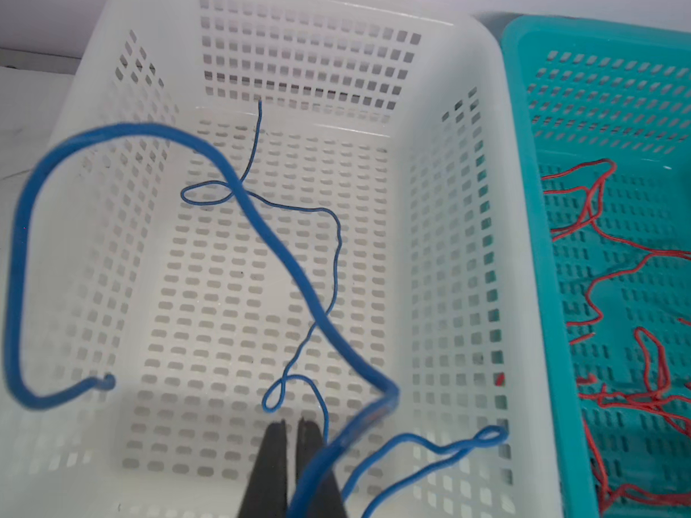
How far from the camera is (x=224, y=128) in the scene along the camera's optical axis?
0.319 m

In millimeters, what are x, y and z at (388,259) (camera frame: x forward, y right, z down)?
(317, 32, -1)

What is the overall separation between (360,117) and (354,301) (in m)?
0.151

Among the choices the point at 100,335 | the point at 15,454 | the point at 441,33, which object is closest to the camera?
the point at 15,454

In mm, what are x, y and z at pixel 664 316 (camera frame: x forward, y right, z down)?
(358, 257, 42)

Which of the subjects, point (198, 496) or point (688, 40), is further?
point (688, 40)

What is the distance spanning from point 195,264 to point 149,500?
0.145 m

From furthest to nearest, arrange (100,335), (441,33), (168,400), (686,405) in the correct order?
(686,405) → (441,33) → (168,400) → (100,335)

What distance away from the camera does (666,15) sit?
1.055 feet

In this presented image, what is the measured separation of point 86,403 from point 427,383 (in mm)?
211

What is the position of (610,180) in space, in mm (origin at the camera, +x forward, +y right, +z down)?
(394, 244, -71)

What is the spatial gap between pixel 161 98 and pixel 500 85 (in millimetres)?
245

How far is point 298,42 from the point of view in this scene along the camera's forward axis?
284 mm

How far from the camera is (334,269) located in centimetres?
30.2

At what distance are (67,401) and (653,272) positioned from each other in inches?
17.80

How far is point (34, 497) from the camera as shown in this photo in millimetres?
179

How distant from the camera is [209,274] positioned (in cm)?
28.2

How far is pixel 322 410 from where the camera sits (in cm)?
27.3

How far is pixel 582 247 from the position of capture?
0.363 m

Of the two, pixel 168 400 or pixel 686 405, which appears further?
pixel 686 405

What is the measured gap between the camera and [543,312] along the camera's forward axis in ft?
0.717

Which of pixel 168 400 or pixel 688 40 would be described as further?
pixel 688 40

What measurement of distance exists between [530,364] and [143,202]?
259 mm
